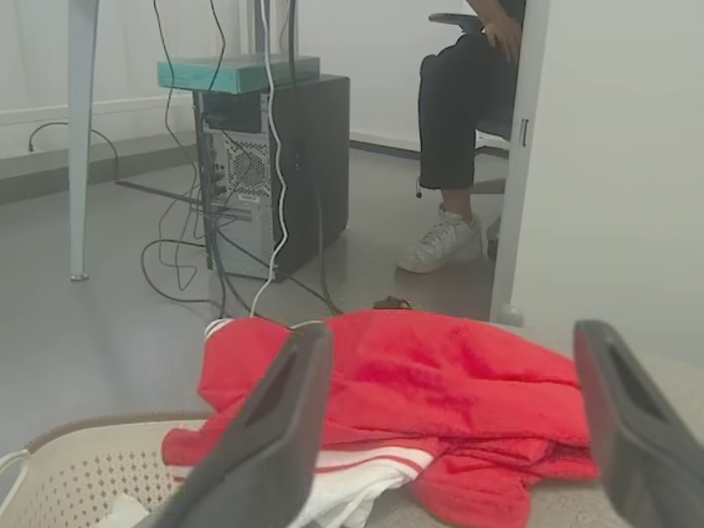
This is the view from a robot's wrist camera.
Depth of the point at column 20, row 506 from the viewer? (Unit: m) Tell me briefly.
0.687 m, roughly.
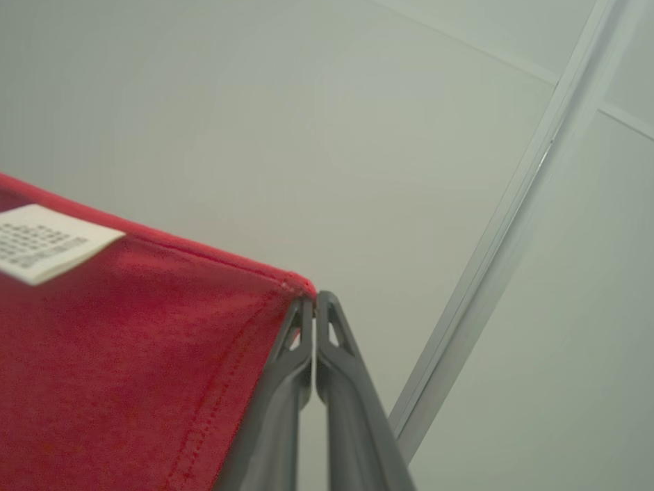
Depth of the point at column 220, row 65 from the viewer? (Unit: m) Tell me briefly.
0.596 m, roughly.
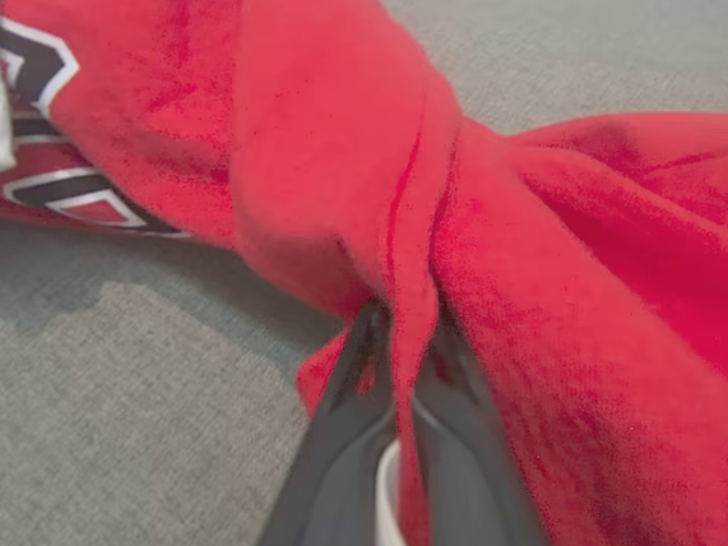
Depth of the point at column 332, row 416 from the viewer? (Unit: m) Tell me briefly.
0.078 m, roughly.
